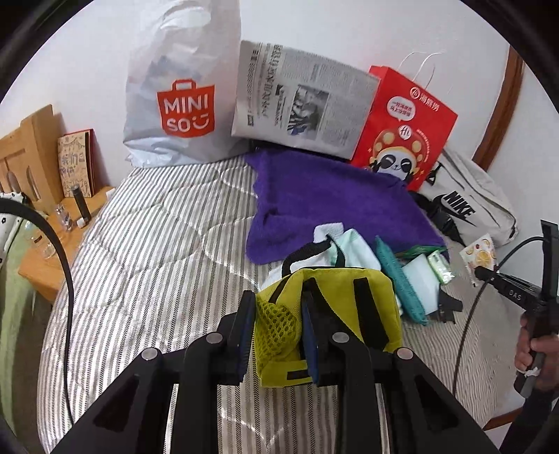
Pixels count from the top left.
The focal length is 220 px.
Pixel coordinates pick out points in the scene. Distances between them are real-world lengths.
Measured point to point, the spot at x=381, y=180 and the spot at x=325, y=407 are 45.0 centimetres apart.
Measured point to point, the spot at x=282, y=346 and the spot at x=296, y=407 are 10.8 centimetres apart.
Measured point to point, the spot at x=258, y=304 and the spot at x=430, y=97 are 52.3 centimetres apart.
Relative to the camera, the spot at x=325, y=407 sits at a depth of 15.0 centimetres.
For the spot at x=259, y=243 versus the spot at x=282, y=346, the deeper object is the spot at x=259, y=243.
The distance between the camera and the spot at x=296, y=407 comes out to 14.7 centimetres.
